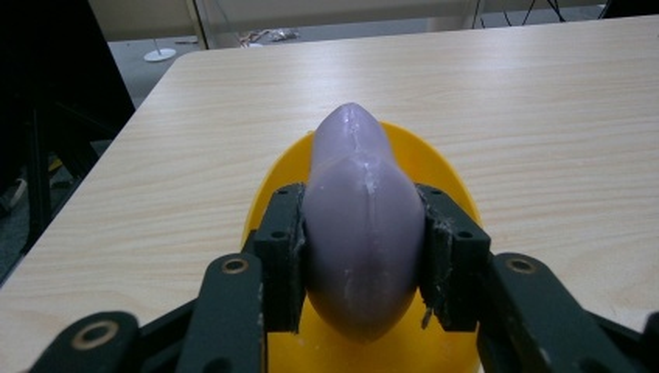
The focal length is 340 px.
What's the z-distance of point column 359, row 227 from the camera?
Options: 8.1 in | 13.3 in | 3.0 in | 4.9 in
3.0 in
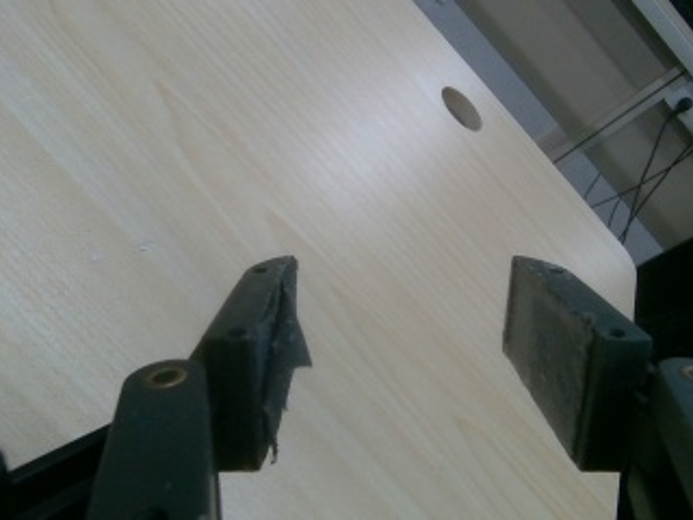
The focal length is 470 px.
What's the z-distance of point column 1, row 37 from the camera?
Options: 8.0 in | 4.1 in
8.0 in
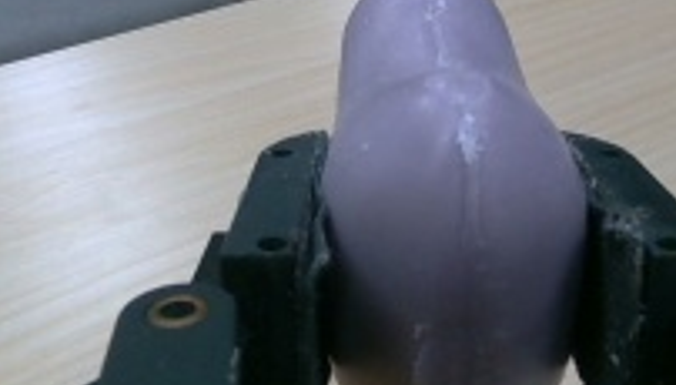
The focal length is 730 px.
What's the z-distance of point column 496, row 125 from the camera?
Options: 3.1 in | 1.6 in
3.1 in
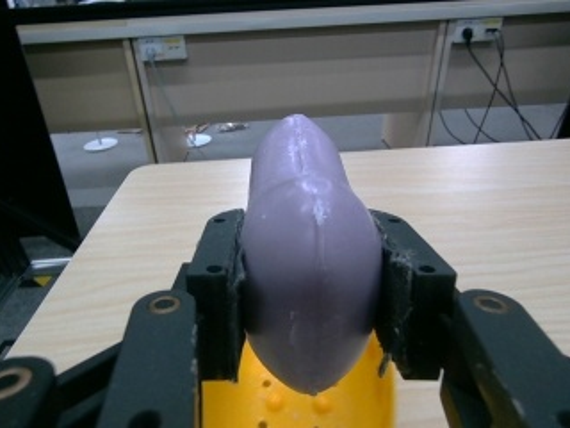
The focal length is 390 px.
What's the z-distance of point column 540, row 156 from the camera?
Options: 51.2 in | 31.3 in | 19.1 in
19.1 in
